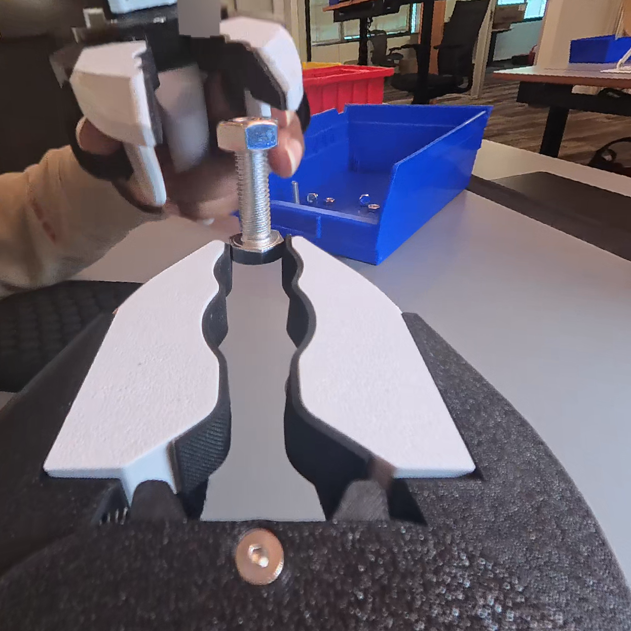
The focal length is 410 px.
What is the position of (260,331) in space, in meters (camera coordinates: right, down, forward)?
(-0.046, 0.009, 0.328)

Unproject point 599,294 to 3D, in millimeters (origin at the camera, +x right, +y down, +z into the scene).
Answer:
(223, -23, 362)

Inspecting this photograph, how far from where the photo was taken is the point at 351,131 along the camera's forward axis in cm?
62.6

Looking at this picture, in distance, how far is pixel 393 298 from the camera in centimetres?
36.3

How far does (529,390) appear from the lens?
10.97 inches

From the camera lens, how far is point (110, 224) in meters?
0.29

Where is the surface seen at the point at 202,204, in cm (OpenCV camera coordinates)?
(-6.1, -6.2, 20.8)

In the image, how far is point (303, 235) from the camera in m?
0.42

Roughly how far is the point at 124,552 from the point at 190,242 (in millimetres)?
452

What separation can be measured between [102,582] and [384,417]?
4.8 cm

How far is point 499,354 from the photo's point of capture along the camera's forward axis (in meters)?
0.30

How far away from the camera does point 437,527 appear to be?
6.2cm

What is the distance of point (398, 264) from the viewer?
1.341 ft

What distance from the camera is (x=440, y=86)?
320.7 cm

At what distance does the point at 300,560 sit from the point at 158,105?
0.632ft
